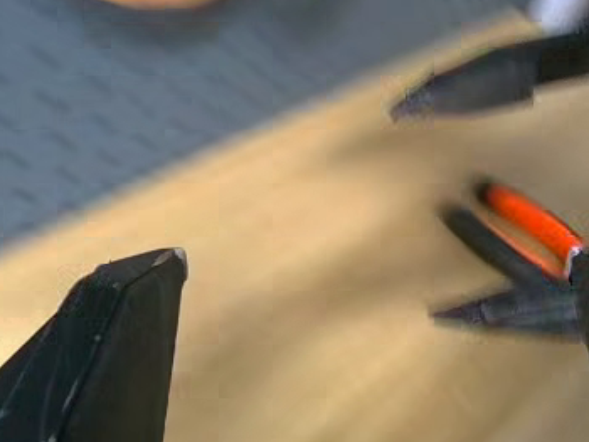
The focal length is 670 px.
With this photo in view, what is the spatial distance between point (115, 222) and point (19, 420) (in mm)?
309

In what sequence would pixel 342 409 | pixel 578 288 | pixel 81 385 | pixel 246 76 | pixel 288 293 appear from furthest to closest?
pixel 246 76
pixel 288 293
pixel 342 409
pixel 578 288
pixel 81 385

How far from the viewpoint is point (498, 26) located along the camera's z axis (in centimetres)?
55.9

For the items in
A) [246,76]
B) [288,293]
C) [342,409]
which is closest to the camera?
[342,409]

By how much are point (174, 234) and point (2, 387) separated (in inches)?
11.70

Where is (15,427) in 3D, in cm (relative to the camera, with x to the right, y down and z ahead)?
(-2.7, 2.0, 6.5)

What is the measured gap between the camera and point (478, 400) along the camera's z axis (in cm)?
31.5

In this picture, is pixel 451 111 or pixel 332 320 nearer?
pixel 451 111

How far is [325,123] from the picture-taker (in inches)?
17.35

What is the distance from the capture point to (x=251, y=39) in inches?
14.84

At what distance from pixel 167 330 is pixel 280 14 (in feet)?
1.016

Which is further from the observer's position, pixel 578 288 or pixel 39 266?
pixel 39 266

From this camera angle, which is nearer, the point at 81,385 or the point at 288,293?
the point at 81,385

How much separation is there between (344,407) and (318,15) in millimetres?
232

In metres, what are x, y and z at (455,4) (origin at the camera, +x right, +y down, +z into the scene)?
(0.122, -0.165, 0.497)

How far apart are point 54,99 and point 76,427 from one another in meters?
0.274

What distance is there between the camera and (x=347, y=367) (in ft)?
1.054

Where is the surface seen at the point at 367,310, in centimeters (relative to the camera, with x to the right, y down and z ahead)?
(3.8, 4.6, 34.5)

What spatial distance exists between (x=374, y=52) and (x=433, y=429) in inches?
10.73

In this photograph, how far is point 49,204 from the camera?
353 millimetres

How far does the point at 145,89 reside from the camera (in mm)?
348

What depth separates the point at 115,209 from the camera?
373mm

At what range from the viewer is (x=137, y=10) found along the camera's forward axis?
0.310 metres
